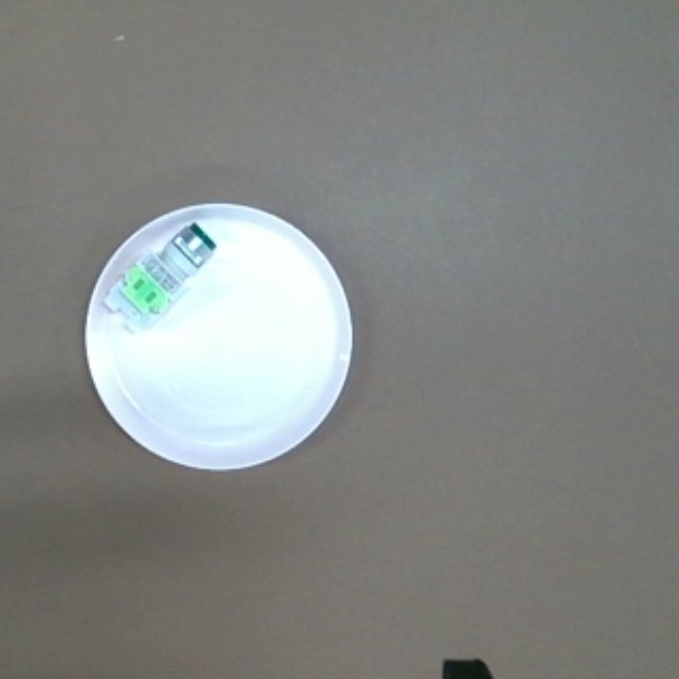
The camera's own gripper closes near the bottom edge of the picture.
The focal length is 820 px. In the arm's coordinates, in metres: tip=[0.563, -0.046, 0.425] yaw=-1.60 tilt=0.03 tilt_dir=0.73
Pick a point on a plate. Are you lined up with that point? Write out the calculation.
Plate: at (219, 387)
Spot straight below the gripper: (247, 406)
Error right in the image ≈ -0.019 m
Error up in the image ≈ 0.014 m
Image right, in the arm's axes = (cos(yaw), sin(yaw)) = (cos(-1.60), sin(-1.60)) = (-0.029, -1.000)
Image up, in the arm's axes = (-sin(yaw), cos(yaw)) = (1.000, -0.029)
Move = error right * image right + error up * image up = -0.019 * (-0.029, -1.000) + 0.014 * (1.000, -0.029) = (0.015, 0.019) m
Goal = tip + move = (0.563, -0.046) + (0.015, 0.019) = (0.578, -0.027) m
Distance to move = sqrt(0.015^2 + 0.019^2) = 0.024 m
Lined up (within 0.02 m)? 0.024 >= 0.02, so no
